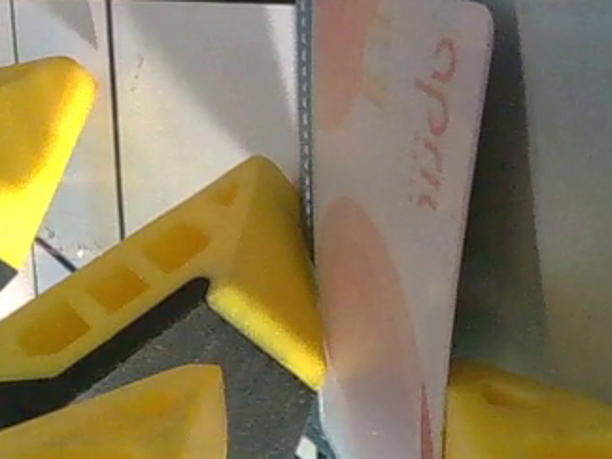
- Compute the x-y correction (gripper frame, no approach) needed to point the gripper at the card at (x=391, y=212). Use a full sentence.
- To center the card at (x=391, y=212) on the tool axis, the gripper moves 0.8 centimeters right and 2.2 centimeters up.
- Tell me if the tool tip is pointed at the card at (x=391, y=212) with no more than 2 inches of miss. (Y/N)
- Y
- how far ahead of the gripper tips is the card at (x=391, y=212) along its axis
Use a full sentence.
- In the pointing direction, the distance still to close between the jaws and the card at (x=391, y=212) is 0.8 centimeters.
